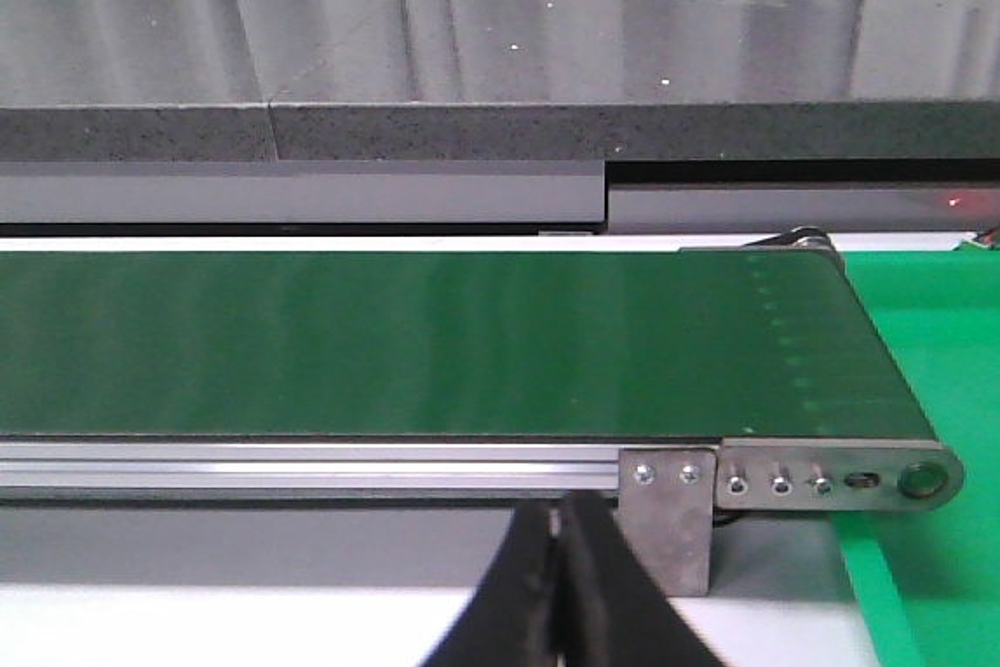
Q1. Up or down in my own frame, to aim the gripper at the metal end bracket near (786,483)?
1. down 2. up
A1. 1.

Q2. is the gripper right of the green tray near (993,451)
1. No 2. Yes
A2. 1.

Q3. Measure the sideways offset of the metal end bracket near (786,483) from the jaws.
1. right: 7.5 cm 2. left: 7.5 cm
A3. 1.

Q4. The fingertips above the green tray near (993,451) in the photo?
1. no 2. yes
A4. 1.

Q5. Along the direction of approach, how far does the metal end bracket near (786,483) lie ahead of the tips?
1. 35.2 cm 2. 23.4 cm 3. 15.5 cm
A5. 3.

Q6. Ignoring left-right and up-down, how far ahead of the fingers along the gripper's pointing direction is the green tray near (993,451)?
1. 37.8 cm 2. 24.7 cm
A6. 2.

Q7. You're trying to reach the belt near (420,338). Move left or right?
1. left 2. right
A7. 1.

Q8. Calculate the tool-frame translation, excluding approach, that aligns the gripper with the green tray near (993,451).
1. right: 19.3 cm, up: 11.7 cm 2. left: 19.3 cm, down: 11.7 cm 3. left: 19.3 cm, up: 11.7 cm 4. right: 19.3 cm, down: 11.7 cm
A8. 4.

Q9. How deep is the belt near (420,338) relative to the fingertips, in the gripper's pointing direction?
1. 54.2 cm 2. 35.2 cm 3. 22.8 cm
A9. 3.

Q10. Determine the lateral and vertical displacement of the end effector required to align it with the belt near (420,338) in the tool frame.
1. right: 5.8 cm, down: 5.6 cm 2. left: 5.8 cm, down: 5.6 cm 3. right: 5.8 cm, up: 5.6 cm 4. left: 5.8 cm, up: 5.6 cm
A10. 2.

